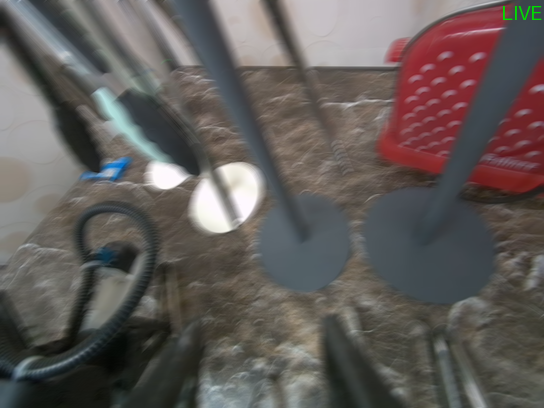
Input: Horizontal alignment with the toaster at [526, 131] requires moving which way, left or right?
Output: Right
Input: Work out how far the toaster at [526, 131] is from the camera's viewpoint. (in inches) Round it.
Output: 9 inches
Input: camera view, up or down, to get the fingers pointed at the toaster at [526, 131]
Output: Up
